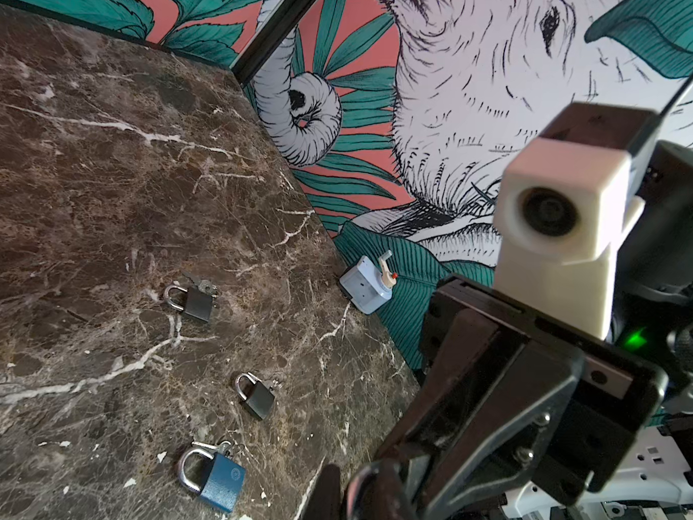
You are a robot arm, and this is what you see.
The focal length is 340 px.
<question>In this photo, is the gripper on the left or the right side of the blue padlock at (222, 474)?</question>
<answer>Right.</answer>
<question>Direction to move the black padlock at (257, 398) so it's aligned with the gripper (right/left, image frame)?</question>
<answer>Right.</answer>
